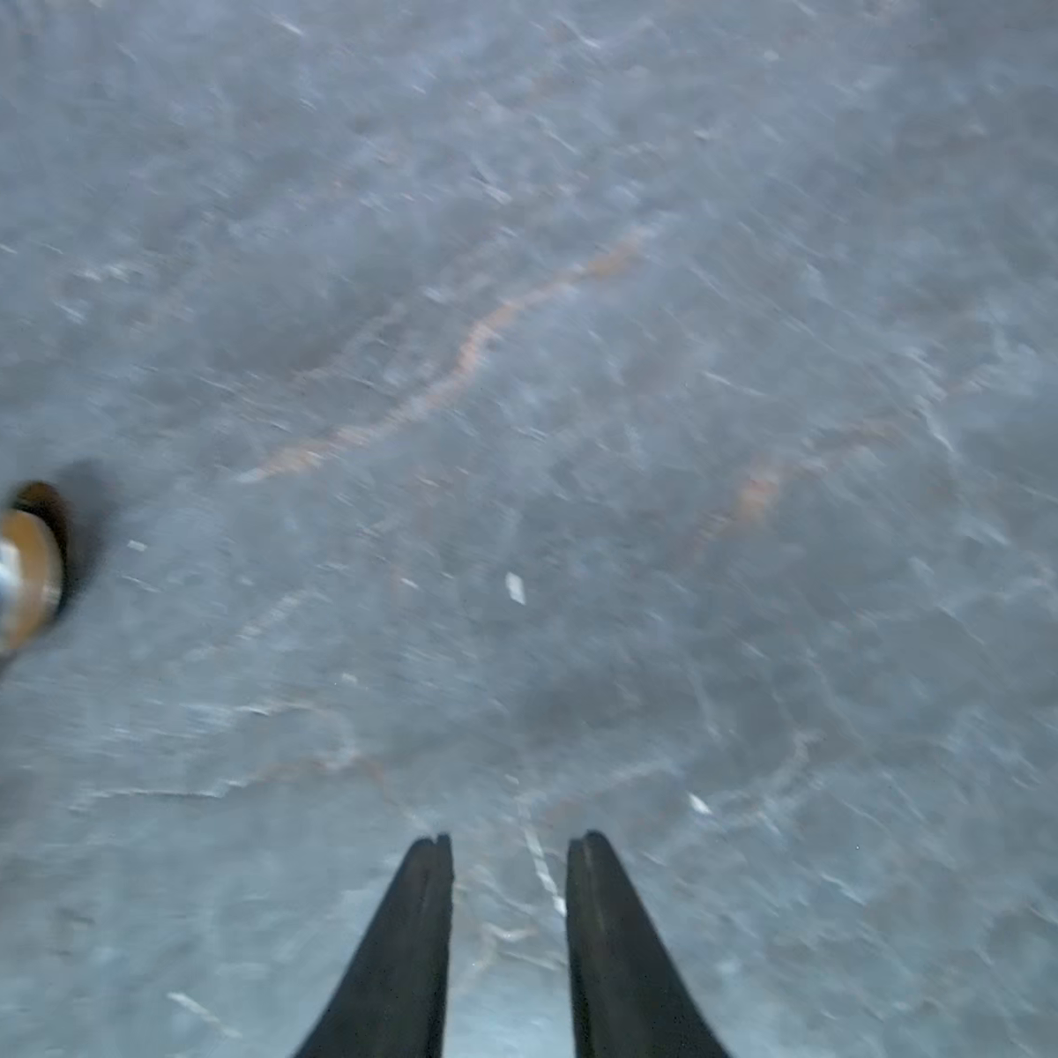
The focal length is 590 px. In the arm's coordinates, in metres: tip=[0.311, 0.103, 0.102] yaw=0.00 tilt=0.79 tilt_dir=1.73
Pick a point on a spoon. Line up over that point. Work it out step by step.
Spoon: at (16, 570)
Where the gripper would land: (558, 804)
Gap right in the picture: about -0.184 m
Gap up in the picture: about 0.067 m
Picture right, in the arm's axes = (cos(yaw), sin(yaw)) = (cos(0.00), sin(0.00)) = (1.000, 0.000)
Picture up, in the arm's axes = (-sin(yaw), cos(yaw)) = (0.000, 1.000)
Move = gap right * picture right + gap up * picture up = -0.184 * (1.000, 0.000) + 0.067 * (0.000, 1.000) = (-0.184, 0.067) m
New position = tip + move = (0.311, 0.103) + (-0.184, 0.067) = (0.127, 0.170) m
Distance to move = sqrt((-0.184)^2 + 0.067^2) = 0.196 m
Lined up already (within 0.02 m)? 0.196 >= 0.02, so no
